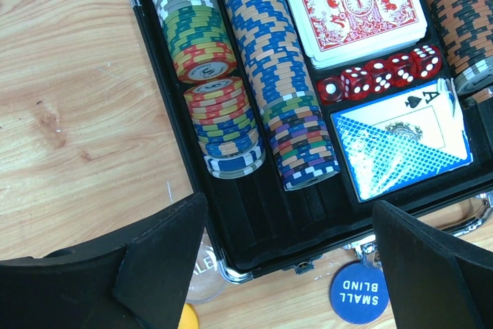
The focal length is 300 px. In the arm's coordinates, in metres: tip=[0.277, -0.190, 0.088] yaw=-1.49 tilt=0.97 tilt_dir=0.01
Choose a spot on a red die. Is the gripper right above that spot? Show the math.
Red die: pixel (356, 78)
Spot straight below the gripper: (280, 201)
Offset right in the picture ≈ 0.048 m
Offset up in the picture ≈ 0.085 m
Picture right, in the arm's axes = (cos(yaw), sin(yaw)) = (cos(-1.49), sin(-1.49)) = (0.081, -0.997)
Picture up, in the arm's axes = (-sin(yaw), cos(yaw)) = (0.997, 0.081)
Move = offset right · picture right + offset up · picture up = 0.048 · (0.081, -0.997) + 0.085 · (0.997, 0.081) = (0.089, -0.041) m
New position = tip + move = (0.277, -0.190) + (0.089, -0.041) = (0.366, -0.231) m
Length of the move = √(0.089² + (-0.041)²) = 0.098 m
Lined up (within 0.02 m)? 0.098 ≥ 0.02, so no
